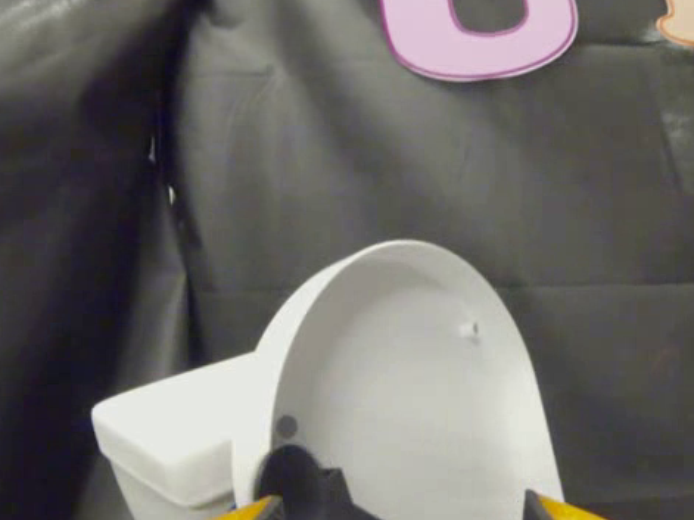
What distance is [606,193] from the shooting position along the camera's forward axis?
55.0cm

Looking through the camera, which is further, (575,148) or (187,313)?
(187,313)

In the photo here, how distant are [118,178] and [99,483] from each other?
442mm

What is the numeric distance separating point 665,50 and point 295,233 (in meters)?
0.60

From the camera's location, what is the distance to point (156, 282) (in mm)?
643

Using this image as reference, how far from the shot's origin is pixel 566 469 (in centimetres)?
56.9

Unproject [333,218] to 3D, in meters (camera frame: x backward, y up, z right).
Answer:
(-0.668, 0.066, -0.019)

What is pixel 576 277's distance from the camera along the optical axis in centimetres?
56.8

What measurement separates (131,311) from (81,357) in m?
0.11

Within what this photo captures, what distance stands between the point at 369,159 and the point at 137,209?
1.082 feet

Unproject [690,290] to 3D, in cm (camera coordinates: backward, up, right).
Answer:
(-51.2, -3.2, 44.1)

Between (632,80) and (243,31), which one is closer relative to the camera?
(632,80)

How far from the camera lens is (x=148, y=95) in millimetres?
635

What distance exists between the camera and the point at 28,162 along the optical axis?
45.0 centimetres

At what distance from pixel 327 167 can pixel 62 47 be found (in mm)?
419

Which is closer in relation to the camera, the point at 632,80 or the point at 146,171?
the point at 632,80

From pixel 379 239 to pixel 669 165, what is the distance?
407mm

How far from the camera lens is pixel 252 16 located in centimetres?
68.6

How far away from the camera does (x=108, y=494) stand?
0.47m

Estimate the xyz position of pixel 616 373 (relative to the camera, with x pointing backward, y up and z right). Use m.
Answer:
(-0.547, -0.165, 0.353)

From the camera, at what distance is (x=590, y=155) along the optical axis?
1.815ft
